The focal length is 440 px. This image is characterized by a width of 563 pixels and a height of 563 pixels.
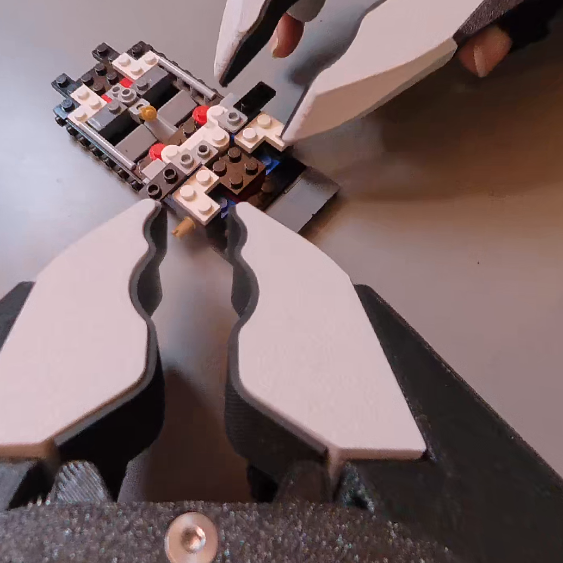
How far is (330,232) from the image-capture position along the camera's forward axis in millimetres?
169

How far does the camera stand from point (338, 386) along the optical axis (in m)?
0.077

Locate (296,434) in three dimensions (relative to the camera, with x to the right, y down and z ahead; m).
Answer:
(0.001, 0.022, 0.069)

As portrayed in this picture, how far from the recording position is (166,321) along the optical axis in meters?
0.152

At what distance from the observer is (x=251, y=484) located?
13.8 cm

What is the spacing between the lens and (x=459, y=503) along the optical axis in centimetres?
6.5

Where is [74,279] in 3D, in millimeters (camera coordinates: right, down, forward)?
(-44, 0, 87)

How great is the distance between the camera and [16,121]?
173mm

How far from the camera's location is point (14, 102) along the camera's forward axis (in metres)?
0.177

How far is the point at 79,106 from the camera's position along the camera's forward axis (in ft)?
0.546

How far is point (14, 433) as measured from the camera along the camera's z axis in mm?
60

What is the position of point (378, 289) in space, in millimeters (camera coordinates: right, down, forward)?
(31, 1, 163)
